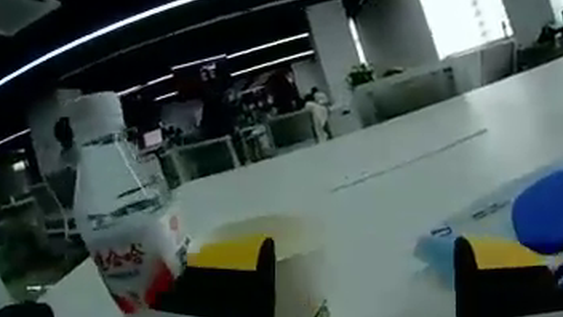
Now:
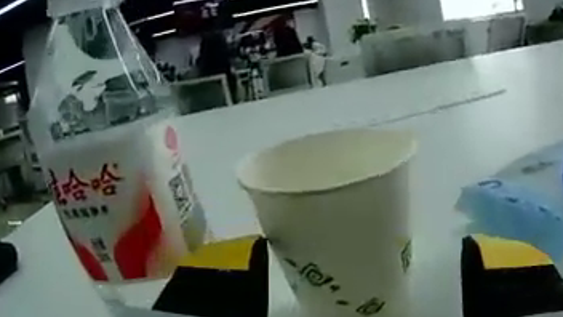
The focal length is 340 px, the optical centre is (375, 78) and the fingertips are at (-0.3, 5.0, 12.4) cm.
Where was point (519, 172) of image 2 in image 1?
[469, 217]
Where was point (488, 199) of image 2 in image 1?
[439, 246]
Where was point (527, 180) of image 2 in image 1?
[476, 224]
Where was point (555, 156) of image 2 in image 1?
[508, 196]
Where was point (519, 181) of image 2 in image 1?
[468, 227]
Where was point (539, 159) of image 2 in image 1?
[493, 201]
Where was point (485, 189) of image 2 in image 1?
[436, 237]
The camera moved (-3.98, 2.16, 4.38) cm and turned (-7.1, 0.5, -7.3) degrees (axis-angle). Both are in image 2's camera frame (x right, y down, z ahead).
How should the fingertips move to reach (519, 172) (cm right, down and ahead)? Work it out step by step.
In image 1: (469, 217)
Lens distortion: too large to triangulate
Estimated depth ≈ 22.7 cm
Right of the camera ≈ 10.6 cm
Down from the camera ≈ 6.9 cm
Offset = (right, down, depth) - fingertips = (10.6, 6.9, 22.7) - (-0.3, 5.0, 12.4) = (10.9, 1.9, 10.3) cm
Between the fingers? no
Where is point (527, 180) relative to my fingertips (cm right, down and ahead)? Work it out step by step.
In image 1: (476, 224)
Lens distortion: too large to triangulate
Estimated depth ≈ 21.4 cm
Right of the camera ≈ 10.7 cm
Down from the camera ≈ 7.1 cm
Offset = (right, down, depth) - fingertips = (10.7, 7.1, 21.4) - (-0.3, 5.0, 12.4) = (11.0, 2.1, 9.0) cm
Between the fingers? no
